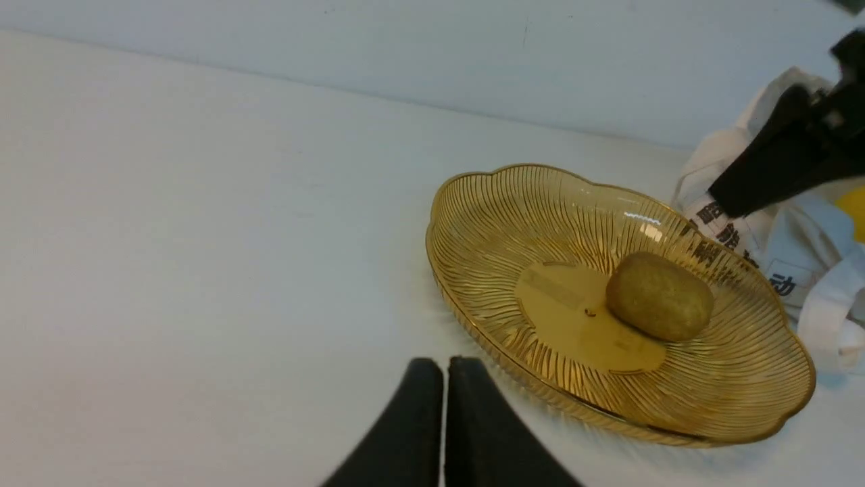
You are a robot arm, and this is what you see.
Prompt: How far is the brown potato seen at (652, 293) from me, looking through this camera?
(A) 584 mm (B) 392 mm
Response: B

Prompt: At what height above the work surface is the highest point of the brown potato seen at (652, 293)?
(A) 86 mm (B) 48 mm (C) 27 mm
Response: B

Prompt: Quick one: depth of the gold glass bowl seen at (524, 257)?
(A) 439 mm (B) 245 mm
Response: A

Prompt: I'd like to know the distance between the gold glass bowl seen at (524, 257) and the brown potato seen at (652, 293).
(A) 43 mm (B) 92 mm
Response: B

